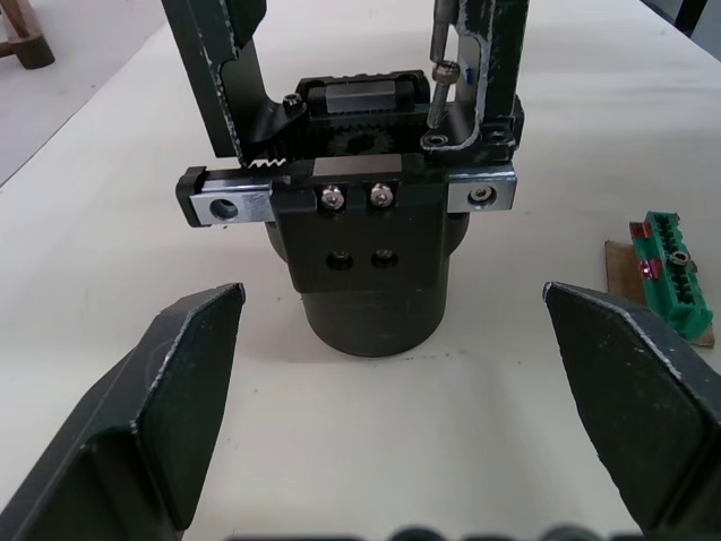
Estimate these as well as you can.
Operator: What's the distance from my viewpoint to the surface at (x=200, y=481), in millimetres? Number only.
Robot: 76
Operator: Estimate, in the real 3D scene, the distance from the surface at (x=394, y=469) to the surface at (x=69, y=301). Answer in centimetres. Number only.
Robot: 13.2
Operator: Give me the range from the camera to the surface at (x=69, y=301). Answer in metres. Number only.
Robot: 0.162
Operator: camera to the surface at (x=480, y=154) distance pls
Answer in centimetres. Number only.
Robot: 9.1
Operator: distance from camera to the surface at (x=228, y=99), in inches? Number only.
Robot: 3.4
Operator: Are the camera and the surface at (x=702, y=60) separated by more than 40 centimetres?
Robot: No
